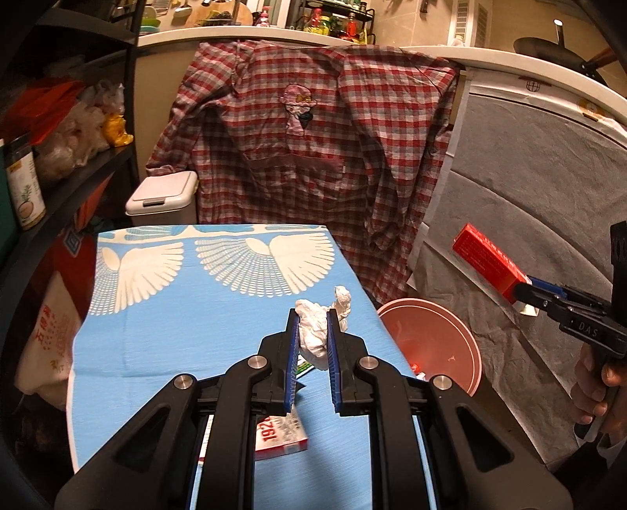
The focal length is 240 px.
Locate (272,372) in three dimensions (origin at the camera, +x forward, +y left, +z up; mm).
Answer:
(77, 15, -41)

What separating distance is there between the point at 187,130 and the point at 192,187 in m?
0.187

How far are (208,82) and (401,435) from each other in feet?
2.515

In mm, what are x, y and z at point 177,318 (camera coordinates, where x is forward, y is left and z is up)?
(292, 192, -89)

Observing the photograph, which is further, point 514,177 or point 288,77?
point 288,77

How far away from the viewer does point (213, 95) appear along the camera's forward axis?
21.08 inches

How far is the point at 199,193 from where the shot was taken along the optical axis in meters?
0.701

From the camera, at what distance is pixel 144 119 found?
1.712ft

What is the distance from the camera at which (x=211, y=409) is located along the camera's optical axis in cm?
6.3

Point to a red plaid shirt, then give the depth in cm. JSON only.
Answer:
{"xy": [313, 157], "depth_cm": 63.5}

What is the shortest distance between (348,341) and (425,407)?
0.133 feet

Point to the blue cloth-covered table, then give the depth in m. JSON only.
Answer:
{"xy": [196, 326], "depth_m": 0.292}

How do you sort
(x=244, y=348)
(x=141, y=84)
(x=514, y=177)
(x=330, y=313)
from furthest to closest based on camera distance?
(x=141, y=84), (x=514, y=177), (x=244, y=348), (x=330, y=313)

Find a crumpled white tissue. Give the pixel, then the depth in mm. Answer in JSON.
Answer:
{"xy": [313, 334], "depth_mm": 116}

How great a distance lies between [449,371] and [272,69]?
0.885 metres

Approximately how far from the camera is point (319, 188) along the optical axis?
2.232 feet

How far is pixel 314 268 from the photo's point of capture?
43.4cm

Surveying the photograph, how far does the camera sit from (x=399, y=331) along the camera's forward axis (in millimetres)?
505

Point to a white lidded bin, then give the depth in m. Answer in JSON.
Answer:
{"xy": [162, 195], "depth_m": 0.524}

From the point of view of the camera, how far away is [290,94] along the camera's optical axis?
1.837ft

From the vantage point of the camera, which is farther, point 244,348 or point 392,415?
point 244,348
